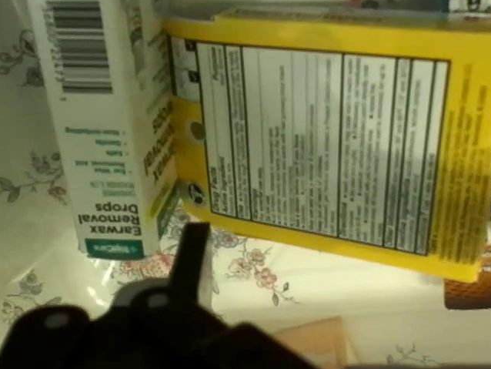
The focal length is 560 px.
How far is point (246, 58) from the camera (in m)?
0.172
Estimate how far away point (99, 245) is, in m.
0.187
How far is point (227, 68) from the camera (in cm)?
17.6
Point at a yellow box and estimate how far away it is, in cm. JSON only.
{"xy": [339, 102], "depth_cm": 16.6}
